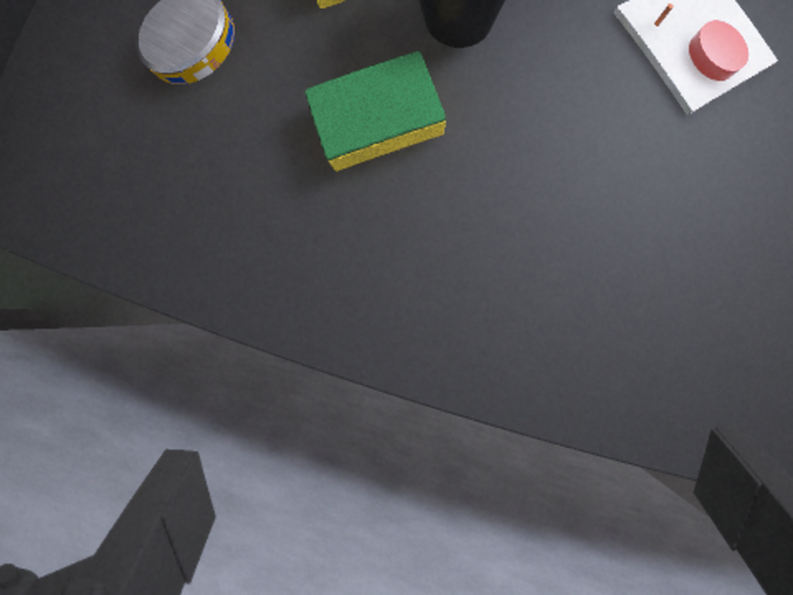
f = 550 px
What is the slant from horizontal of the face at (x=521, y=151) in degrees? 0 deg
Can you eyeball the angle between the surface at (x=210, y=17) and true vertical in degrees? 87 deg
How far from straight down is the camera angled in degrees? 4 deg
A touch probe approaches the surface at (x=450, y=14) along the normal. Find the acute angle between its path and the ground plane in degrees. 7 deg
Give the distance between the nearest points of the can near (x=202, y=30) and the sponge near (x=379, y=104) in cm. 9.7 cm
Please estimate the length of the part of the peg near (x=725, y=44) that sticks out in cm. 2.4 cm
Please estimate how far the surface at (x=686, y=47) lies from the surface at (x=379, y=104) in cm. 27.7 cm
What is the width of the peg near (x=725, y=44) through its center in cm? 5.0 cm
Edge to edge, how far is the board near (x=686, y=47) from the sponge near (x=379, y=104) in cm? 18.5 cm
